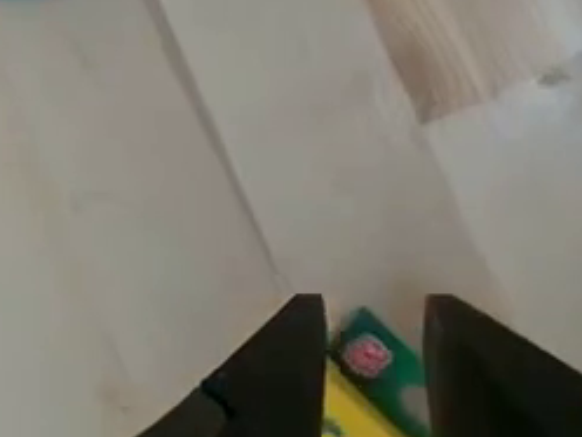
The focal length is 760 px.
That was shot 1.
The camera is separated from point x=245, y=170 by 179 mm.
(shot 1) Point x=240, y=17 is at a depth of 180 mm.
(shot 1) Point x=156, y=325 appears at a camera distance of 182 mm.
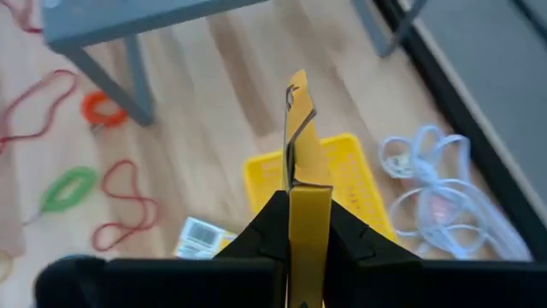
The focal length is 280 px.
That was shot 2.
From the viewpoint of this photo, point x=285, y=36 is 367 mm away.
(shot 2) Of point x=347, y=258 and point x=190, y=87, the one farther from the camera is point x=190, y=87.
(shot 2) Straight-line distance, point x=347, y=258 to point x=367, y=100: 309 mm.
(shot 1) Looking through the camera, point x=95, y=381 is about 184 mm away.
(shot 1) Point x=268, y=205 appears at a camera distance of 178 mm.
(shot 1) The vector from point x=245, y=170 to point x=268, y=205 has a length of 10 mm.
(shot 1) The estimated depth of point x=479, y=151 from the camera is 171 mm.
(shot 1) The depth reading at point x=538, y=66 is 170 mm.
